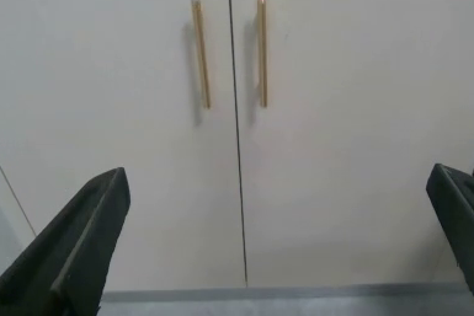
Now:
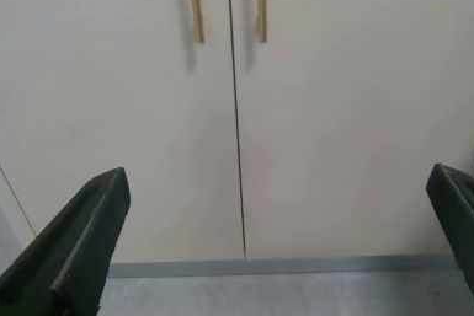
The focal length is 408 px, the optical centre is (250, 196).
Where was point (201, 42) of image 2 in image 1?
[207, 106]
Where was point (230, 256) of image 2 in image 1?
[232, 283]
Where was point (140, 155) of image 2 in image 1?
[151, 199]
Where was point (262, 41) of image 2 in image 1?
[263, 105]
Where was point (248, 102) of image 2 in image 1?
[249, 154]
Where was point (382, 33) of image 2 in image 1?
[371, 97]
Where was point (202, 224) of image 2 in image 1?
[207, 257]
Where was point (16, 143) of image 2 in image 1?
[37, 189]
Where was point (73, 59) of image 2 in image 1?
[91, 119]
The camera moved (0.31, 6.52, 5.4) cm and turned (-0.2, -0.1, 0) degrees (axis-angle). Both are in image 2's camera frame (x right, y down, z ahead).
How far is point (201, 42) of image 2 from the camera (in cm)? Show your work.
Same point in image 1: (207, 106)
Lens distortion: small
Corrected for the turn = (207, 106) rotated by (0.2, 0.1, 0) degrees = (208, 105)
Disparity in y = 105 - 42 = 63 px
Pixels from centre = 105 - 196 = -91 px
Depth = (focal length * move down - pixels from centre * move ahead) / disparity = (408 * 6.52 - (-91) * 5.4) / 63 = (2660.16 - (-491.4)) / 63 = 3151.56 / 63 = 50.0 cm
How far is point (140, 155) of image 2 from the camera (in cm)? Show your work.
Same point in image 1: (151, 199)
Lens distortion: small
Corrected for the turn = (151, 199) rotated by (0.2, 0.1, 0) degrees = (152, 198)
Disparity in y = 198 - 155 = 43 px
Pixels from centre = 198 - 196 = 2 px
Depth = (focal length * move down - pixels from centre * move ahead) / disparity = (408 * 6.52 - 2 * 5.4) / 43 = (2660.16 - 10.8) / 43 = 2649.36 / 43 = 61.6 cm
